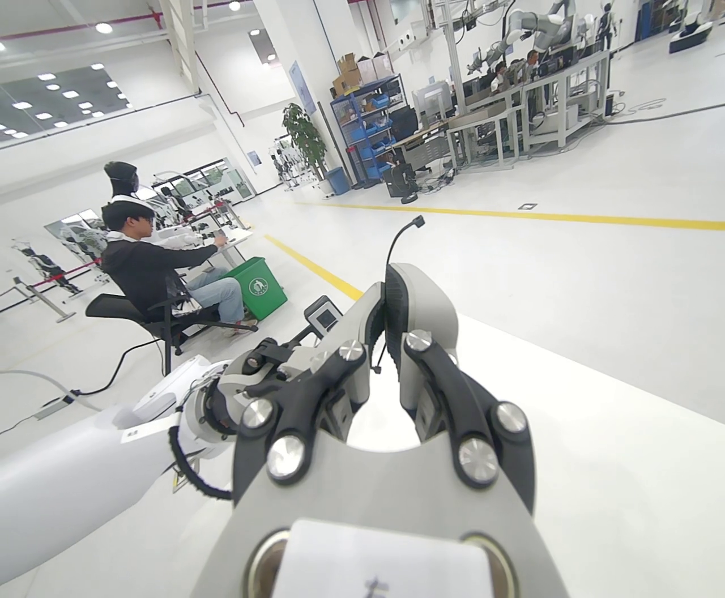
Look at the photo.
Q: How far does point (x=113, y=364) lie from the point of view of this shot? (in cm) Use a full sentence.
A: In camera coordinates, point (x=113, y=364) has a depth of 254.2 cm.
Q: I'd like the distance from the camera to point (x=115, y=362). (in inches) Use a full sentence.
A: Looking through the camera, point (x=115, y=362) is about 100.0 in away.
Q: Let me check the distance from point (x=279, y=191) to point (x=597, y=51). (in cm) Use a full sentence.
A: As the crow flies, point (x=279, y=191) to point (x=597, y=51) is 650.7 cm.
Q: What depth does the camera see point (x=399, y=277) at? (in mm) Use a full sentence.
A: Along the camera's viewing axis, point (x=399, y=277) is 112 mm out.
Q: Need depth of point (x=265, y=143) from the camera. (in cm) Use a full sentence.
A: In camera coordinates, point (x=265, y=143) has a depth of 632.4 cm.
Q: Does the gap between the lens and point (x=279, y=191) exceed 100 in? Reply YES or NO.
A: YES
